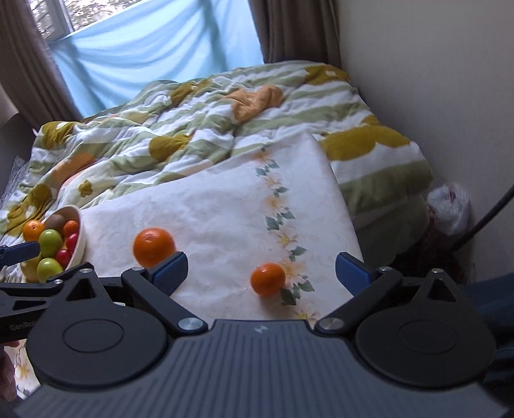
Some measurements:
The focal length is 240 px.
In this image, is the small orange located at (x=267, y=278) narrower than 6 cm?
(1) No
(2) Yes
2

i need the depth for the large orange located at (x=153, y=247)
(1) 56.9 cm
(2) 26.4 cm
2

Is the cream bowl nearer the camera than the small orange located at (x=267, y=278), or is it the reverse?
(1) the cream bowl
(2) the small orange
2

Compute the depth of the white plastic bag in camera coordinates.
(1) 89.1 cm
(2) 51.8 cm
(3) 153.3 cm
2

